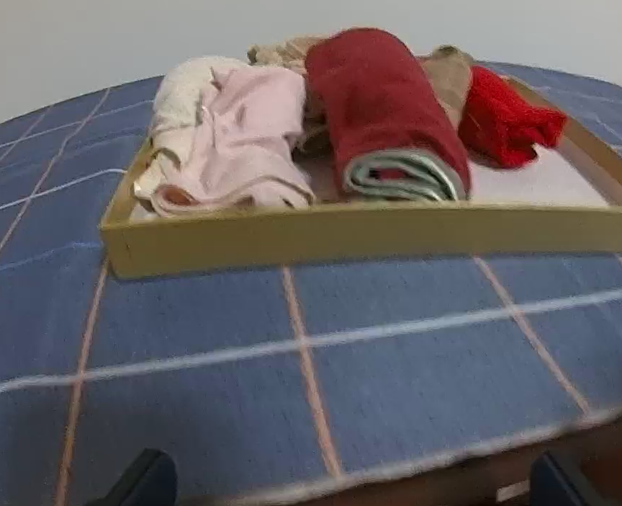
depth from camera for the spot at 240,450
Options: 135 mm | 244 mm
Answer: 135 mm
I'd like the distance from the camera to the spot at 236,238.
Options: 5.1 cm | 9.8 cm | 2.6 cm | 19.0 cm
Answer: 19.0 cm
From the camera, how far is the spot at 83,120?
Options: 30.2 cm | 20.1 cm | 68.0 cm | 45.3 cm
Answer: 45.3 cm
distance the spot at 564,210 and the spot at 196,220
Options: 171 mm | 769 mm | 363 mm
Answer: 171 mm
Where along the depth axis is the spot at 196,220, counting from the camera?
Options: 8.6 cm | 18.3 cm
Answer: 18.3 cm
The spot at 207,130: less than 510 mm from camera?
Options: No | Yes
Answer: Yes
